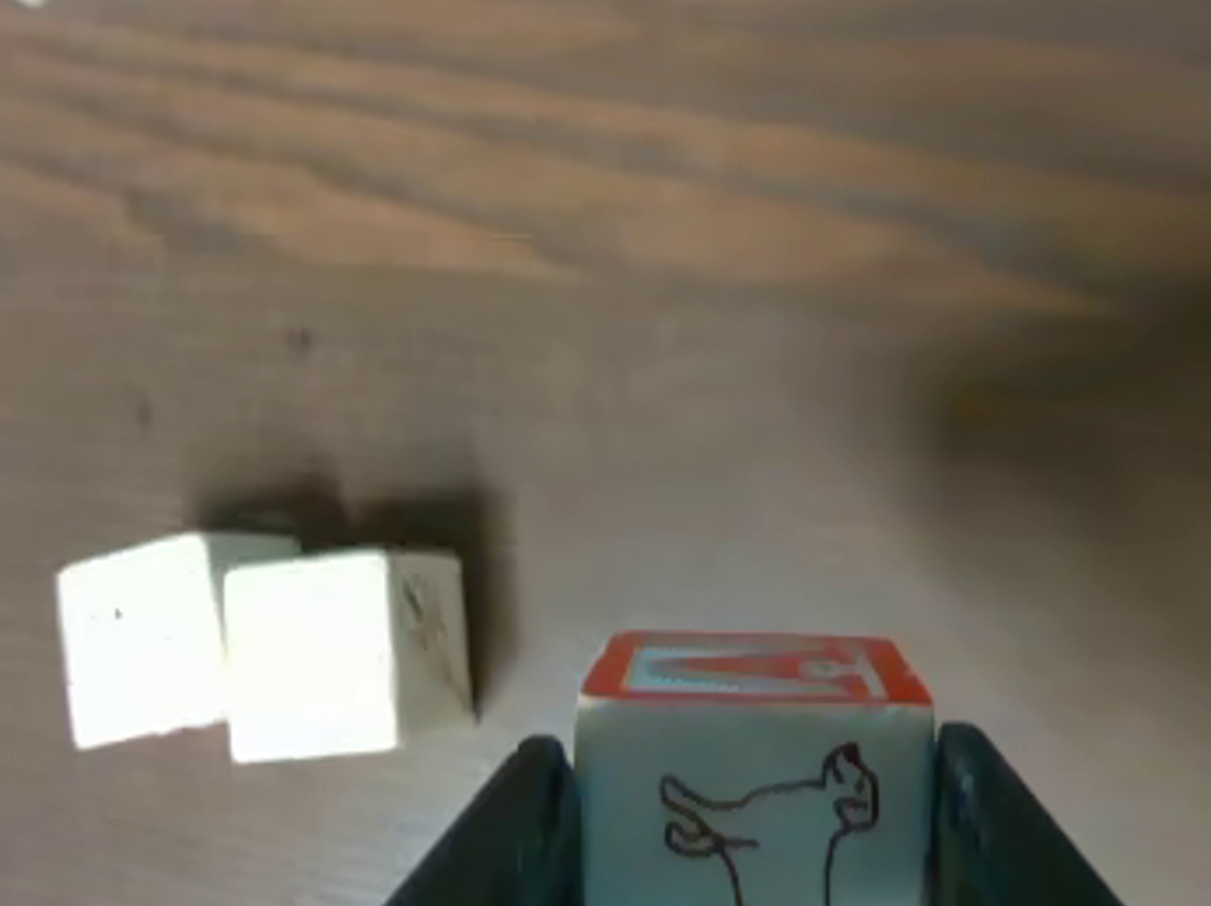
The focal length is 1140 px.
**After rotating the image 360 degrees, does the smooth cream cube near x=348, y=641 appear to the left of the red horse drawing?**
yes

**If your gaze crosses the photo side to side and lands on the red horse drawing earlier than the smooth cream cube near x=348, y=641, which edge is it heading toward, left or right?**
left

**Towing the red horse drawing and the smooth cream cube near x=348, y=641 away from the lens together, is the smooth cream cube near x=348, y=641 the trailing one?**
no

